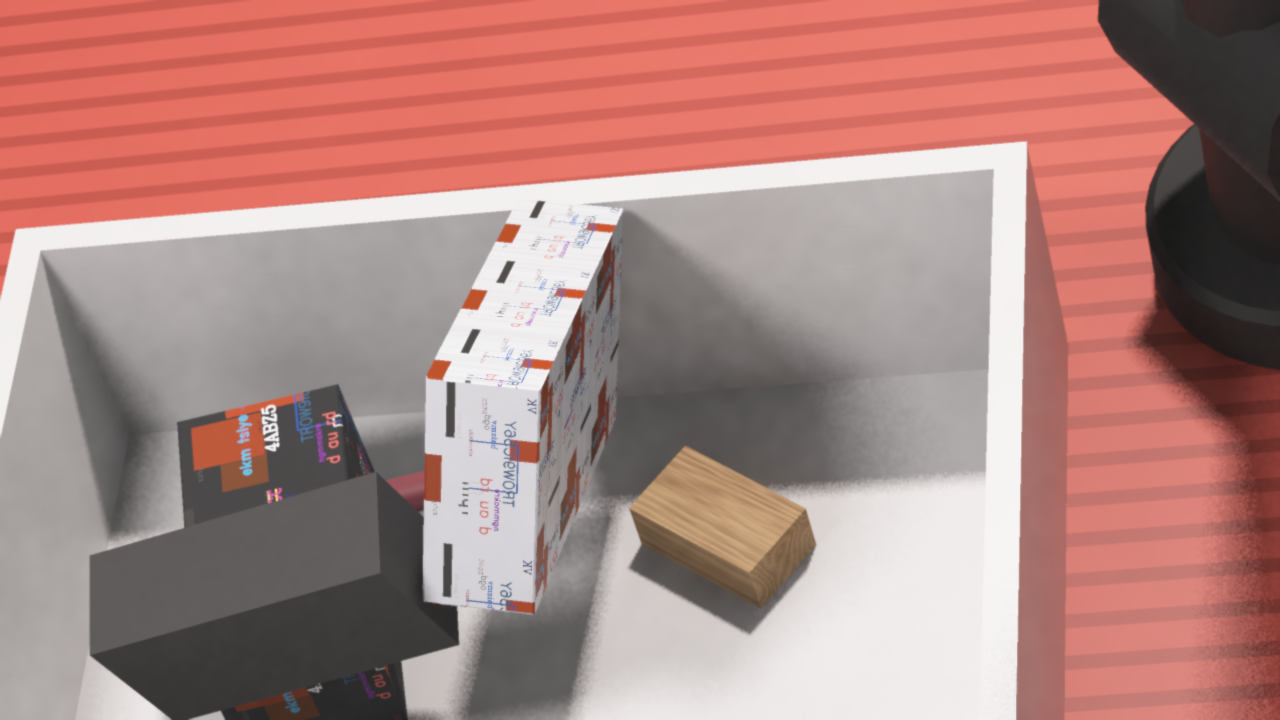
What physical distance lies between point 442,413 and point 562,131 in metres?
0.358

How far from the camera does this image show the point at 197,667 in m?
1.513

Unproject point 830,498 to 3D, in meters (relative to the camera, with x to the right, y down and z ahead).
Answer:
(0.074, 0.054, 1.635)

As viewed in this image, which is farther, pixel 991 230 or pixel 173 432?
pixel 173 432

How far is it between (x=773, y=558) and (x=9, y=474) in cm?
29.2

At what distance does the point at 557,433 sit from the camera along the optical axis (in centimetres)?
149.4

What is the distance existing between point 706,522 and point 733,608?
3.5 centimetres

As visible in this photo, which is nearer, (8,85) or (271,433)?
(271,433)

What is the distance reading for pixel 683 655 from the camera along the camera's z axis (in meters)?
1.601

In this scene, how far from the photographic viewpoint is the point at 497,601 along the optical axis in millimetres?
1485

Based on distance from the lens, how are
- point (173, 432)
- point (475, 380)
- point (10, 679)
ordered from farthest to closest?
1. point (173, 432)
2. point (10, 679)
3. point (475, 380)

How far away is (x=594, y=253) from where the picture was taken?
155.6cm

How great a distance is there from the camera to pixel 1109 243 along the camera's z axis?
1.691 metres

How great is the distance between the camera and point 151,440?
5.668ft

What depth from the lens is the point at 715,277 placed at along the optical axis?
1.628 metres

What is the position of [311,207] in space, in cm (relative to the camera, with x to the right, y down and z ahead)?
(-12.7, -5.9, 162.9)

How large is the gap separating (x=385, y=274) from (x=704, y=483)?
5.89 inches
